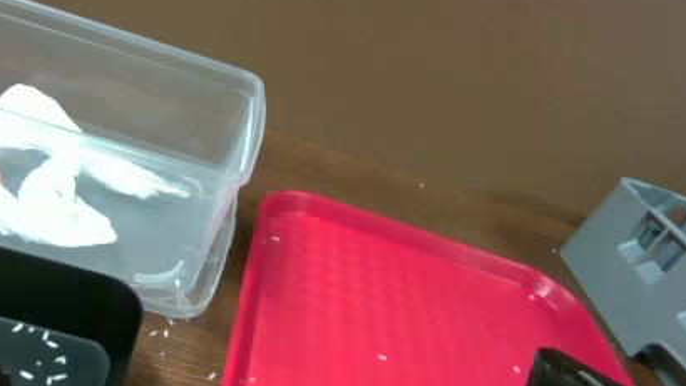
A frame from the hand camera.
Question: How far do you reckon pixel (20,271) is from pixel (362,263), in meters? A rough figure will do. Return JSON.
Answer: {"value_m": 0.26}

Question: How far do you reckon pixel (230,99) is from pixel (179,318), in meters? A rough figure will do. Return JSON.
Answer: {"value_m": 0.19}

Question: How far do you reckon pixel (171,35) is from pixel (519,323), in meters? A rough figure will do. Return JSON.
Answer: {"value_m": 0.44}

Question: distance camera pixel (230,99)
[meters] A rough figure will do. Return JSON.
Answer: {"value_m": 0.44}

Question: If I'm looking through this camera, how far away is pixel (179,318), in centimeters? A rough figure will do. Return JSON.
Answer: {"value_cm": 32}

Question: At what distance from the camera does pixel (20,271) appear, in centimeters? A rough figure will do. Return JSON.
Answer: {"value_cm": 26}

